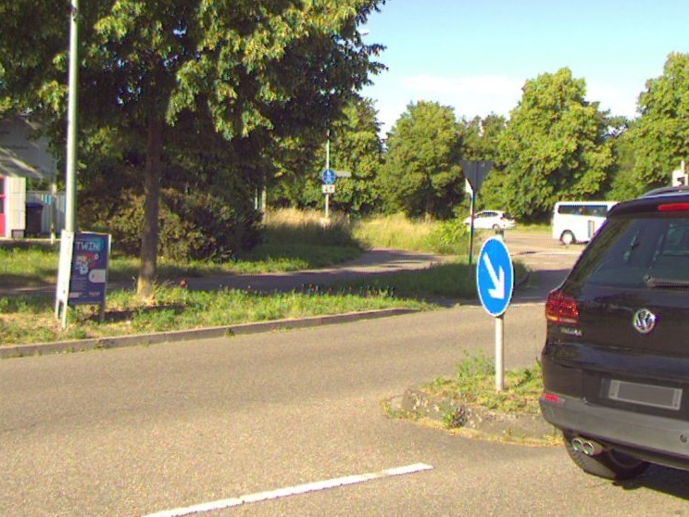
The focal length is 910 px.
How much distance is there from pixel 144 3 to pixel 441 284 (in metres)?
9.79

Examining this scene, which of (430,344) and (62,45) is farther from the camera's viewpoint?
(62,45)

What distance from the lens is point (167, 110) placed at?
506 inches

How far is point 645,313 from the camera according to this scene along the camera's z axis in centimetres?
460

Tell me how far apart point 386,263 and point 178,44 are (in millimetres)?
12015

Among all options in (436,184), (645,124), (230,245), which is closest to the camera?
(230,245)

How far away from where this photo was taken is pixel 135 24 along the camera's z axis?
1256 centimetres

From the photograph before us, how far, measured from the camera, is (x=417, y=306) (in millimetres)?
15505

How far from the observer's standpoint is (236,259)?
21806 millimetres

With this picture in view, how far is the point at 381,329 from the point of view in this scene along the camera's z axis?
12.4 metres

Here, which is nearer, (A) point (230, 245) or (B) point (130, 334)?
(B) point (130, 334)

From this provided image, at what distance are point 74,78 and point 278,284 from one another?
20.4 ft

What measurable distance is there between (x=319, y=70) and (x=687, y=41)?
58.1 metres

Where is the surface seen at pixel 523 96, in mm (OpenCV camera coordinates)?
(13765, -12143, 72257)

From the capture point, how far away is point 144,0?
11776 mm

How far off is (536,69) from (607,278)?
70.8 meters

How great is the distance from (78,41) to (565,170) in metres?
62.9

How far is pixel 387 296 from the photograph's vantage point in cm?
1603

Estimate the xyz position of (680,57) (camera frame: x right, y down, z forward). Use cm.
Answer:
(2256, -1317, 6405)

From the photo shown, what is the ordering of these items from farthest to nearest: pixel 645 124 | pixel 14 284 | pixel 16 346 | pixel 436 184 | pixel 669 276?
pixel 436 184
pixel 645 124
pixel 14 284
pixel 16 346
pixel 669 276

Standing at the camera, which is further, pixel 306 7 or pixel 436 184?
pixel 436 184

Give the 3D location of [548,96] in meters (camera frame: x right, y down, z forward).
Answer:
(15.29, -11.85, 70.68)

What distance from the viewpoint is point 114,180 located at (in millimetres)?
22108
